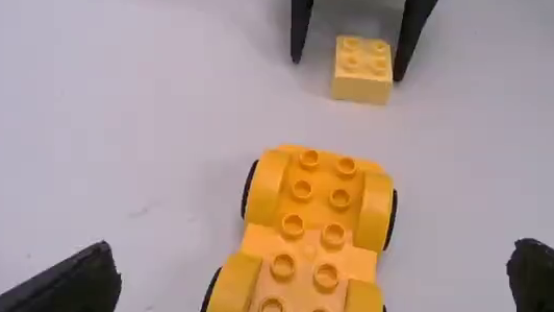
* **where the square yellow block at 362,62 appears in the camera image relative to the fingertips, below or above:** above
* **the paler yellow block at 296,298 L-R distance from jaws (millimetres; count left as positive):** +6
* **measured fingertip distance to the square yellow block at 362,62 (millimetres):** 151
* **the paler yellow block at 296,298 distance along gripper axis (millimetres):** 27
